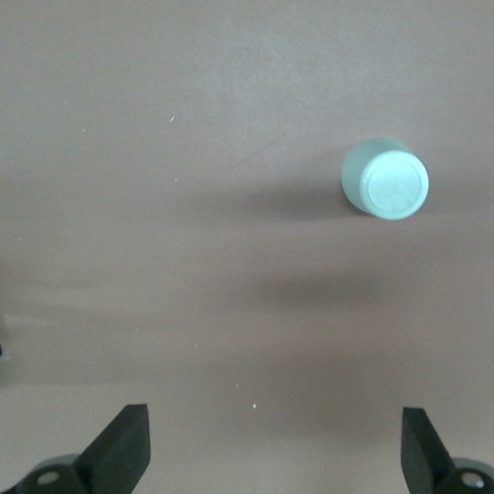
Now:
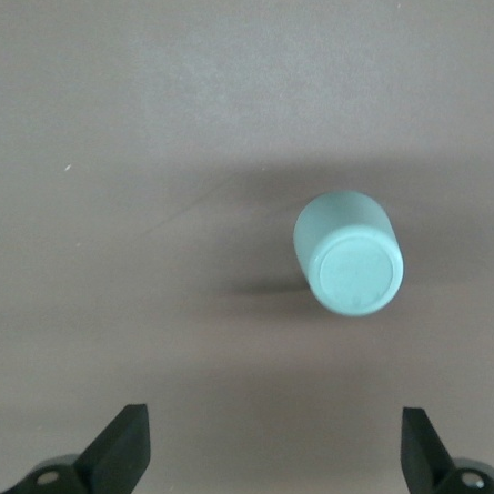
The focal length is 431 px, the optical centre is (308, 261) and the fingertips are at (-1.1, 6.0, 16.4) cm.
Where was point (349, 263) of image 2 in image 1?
[389, 178]
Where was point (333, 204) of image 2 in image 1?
[375, 142]
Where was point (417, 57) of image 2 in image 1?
[439, 33]
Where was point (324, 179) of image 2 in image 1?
[367, 127]
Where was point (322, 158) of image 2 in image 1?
[365, 111]
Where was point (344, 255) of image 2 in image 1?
[386, 172]
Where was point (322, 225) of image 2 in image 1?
[368, 155]
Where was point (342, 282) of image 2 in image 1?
[384, 192]
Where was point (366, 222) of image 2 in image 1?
[402, 150]
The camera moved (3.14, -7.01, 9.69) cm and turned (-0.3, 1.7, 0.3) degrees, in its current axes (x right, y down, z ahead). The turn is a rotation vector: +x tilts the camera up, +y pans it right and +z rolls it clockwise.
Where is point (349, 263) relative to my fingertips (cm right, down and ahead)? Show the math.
Match in image 1: (389, 178)
Lens distortion: small
Corrected for the turn = (389, 178) rotated by (0.3, -1.7, -0.3) degrees = (375, 176)
Shift in y = 176 - 263 = -87 px
Pixels from centre = 176 - 261 = -85 px
Depth = (focal length * move down - pixels from centre * move ahead) / shift = (431 * (-7.01) - (-85) * 9.69) / (-87) = (-3021.31 - (-823.65)) / (-87) = -2197.66 / (-87) = 25.3 cm
Right of the camera = (x - centre x) * depth / focal length = (349 - 308) * 25.3 / 431 = 2.4 cm
Down from the camera = (y - centre y) * depth / focal length = (263 - 261) * 25.3 / 431 = 0.1 cm
Offset = (right, down, depth) - fingertips = (2.4, 0.1, 25.3) - (-1.1, 6.0, 16.4) = (3.5, -5.9, 8.9) cm
Between the fingers? no
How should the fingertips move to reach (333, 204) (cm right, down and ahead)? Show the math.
Match in image 1: (375, 142)
Lens distortion: small
Corrected for the turn = (375, 142) rotated by (0.3, -1.7, -0.3) degrees = (361, 140)
Shift in y = 140 - 204 = -64 px
Pixels from centre = 140 - 261 = -121 px
Depth = (focal length * move down - pixels from centre * move ahead) / shift = (431 * (-7.01) - (-121) * 9.69) / (-64) = (-3021.31 - (-1172.49)) / (-64) = -1848.82 / (-64) = 28.9 cm
Right of the camera = (x - centre x) * depth / focal length = (333 - 308) * 28.9 / 431 = 1.7 cm
Down from the camera = (y - centre y) * depth / focal length = (204 - 261) * 28.9 / 431 = -3.8 cm
Offset = (right, down, depth) - fingertips = (1.7, -3.8, 28.9) - (-1.1, 6.0, 16.4) = (2.8, -9.8, 12.5) cm
Between the fingers? no
